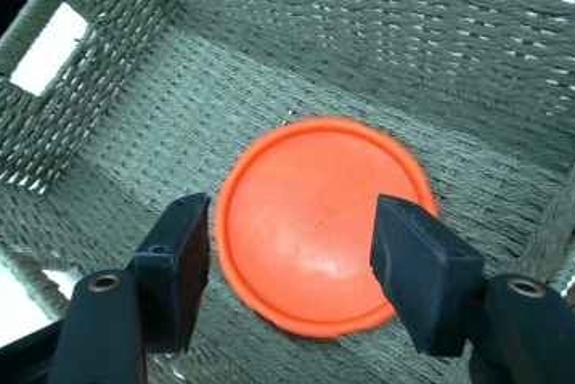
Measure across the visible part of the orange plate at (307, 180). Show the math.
Real span ≈ 14.9 cm
Edges: (277, 326), (362, 124)
Span in pixels = sqrt((362 - 277)^2 + (326 - 124)^2) = 219 px
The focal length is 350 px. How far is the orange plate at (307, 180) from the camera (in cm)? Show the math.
Distance from the camera = focal length * real span / span in pixels = 350 * 14.9 / 219 = 23.8 cm
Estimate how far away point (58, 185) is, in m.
0.356
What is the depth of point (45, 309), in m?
0.176
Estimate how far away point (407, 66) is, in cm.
25.8
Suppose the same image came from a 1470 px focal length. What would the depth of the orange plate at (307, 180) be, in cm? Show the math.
Distance from the camera = focal length * real span / span in pixels = 1470 * 14.9 / 219 = 100.0 cm
